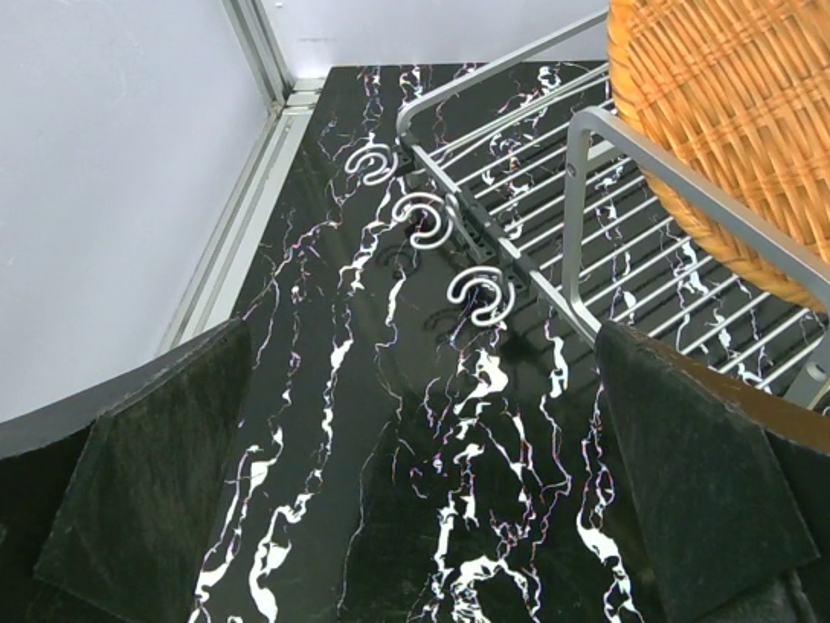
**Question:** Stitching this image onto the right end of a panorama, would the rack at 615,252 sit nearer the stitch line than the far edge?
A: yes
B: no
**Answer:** B: no

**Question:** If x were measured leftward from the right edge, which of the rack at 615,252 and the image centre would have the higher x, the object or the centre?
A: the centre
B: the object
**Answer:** A: the centre

